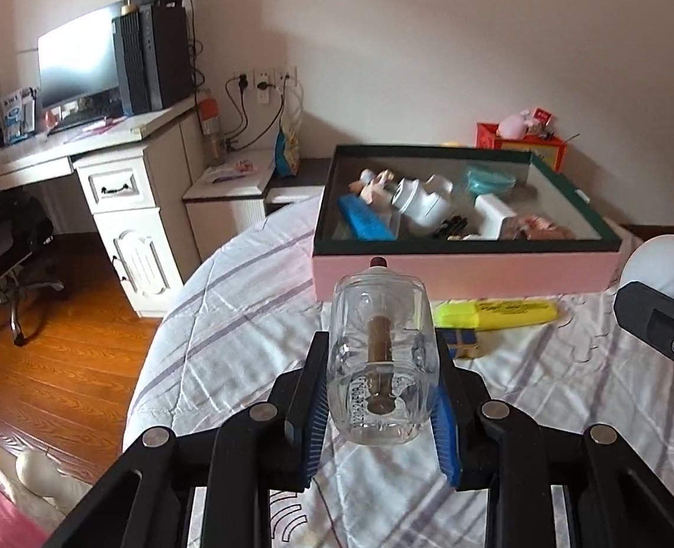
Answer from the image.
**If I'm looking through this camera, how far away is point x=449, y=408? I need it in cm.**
Approximately 7.7 cm.

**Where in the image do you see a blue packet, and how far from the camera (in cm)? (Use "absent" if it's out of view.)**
x=464, y=339, 24.3 cm

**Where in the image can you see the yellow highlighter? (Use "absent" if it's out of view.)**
x=494, y=313

